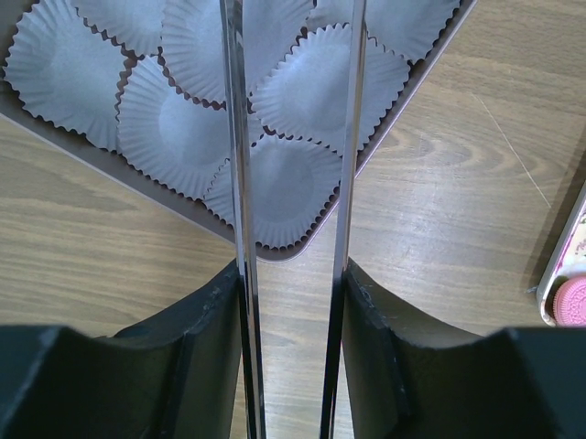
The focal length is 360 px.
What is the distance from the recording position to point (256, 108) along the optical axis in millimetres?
200

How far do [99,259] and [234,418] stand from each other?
0.18 metres

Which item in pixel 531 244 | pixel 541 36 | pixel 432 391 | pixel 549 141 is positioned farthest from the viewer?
pixel 531 244

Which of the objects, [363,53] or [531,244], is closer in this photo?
[363,53]

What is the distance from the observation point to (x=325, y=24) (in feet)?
0.62

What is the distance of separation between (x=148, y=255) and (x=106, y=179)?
0.06 metres

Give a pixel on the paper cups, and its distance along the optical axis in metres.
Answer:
(173, 128), 0.198 metres

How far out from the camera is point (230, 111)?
0.20 m

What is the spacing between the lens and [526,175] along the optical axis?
237 mm

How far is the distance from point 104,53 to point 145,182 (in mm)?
70

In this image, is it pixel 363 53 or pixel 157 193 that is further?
pixel 157 193

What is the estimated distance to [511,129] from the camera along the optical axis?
0.745ft

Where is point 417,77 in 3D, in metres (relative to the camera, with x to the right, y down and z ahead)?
(0.061, -0.073, 0.179)

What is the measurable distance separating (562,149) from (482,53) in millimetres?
84

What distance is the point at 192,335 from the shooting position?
0.233ft

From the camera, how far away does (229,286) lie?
11.0cm

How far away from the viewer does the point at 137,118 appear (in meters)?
0.20

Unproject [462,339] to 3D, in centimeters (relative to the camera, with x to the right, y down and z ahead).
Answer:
(3.1, 2.2, 6.5)
